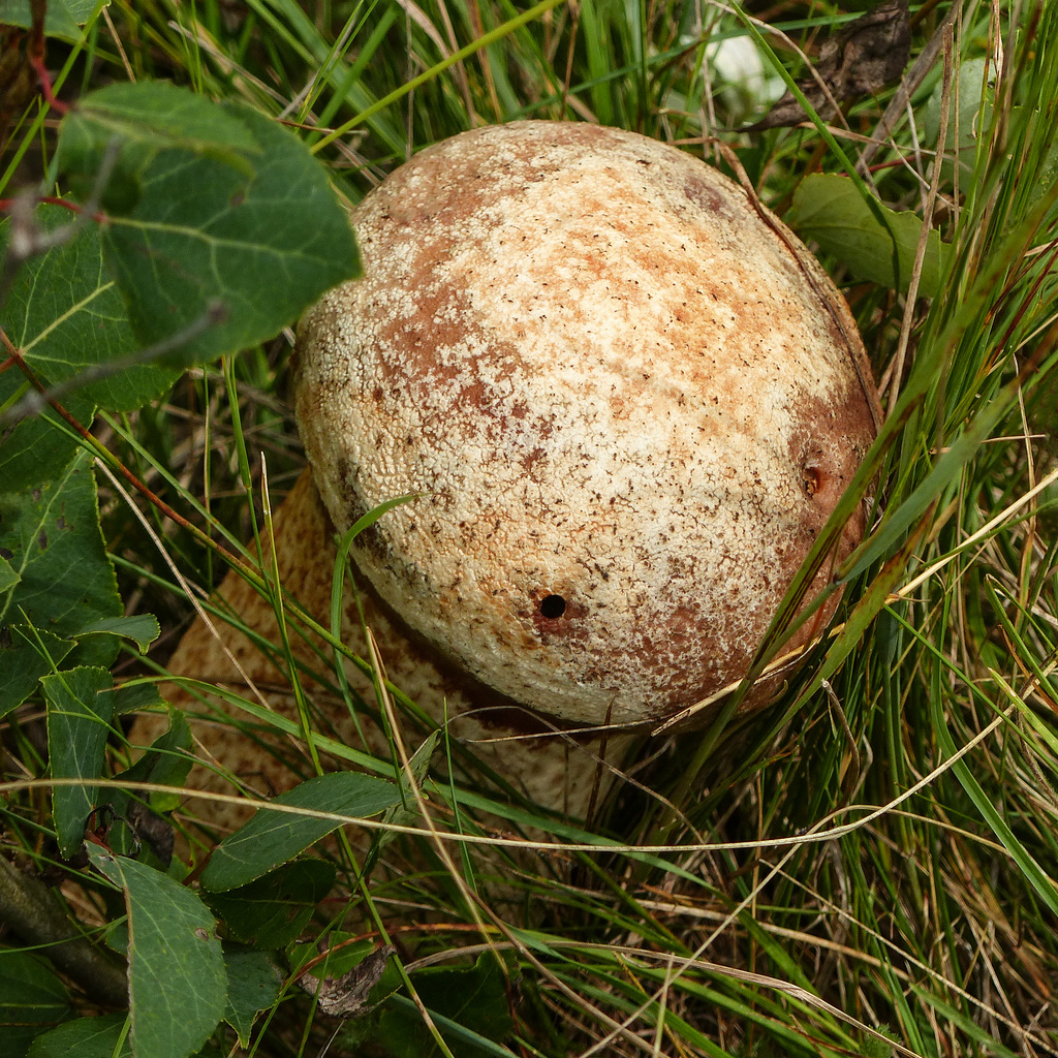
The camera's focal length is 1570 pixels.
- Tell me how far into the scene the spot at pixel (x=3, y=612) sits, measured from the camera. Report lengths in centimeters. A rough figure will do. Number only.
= 30
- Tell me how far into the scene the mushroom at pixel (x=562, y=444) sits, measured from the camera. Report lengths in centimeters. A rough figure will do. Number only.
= 27
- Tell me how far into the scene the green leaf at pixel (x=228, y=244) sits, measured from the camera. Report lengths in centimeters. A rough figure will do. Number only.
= 21
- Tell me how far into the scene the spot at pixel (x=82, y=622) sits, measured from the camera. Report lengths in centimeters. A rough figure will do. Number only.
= 30
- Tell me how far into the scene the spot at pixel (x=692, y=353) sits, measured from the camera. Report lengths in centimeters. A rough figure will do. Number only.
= 27
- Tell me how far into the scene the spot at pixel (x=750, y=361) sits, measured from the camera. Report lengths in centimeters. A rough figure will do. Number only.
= 28
